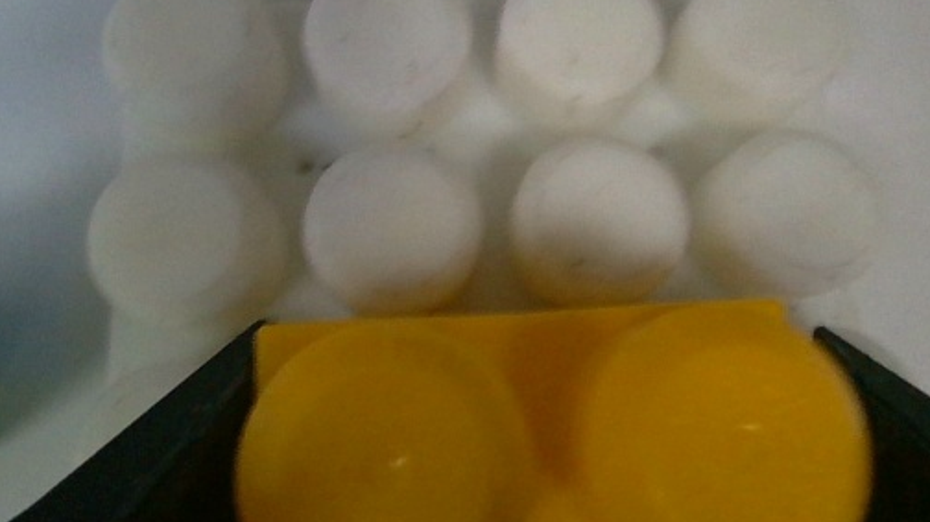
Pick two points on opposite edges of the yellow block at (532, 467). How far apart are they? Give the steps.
Real size ~ 6.1 cm
Edge pixels: (237, 483), (870, 450)
Size in the image = sqrt((870 - 237)**2 + (483 - 450)**2) = 634 px
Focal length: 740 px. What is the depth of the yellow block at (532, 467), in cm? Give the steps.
Distance from the camera = focal length * real size / size in the image = 740 * 6.1 / 634 = 7.1 cm
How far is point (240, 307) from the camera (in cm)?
10.6
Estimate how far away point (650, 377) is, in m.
0.072
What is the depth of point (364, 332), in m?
0.074
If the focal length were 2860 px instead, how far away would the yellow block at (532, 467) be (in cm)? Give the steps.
Distance from the camera = focal length * real size / size in the image = 2860 * 6.1 / 634 = 27.5 cm
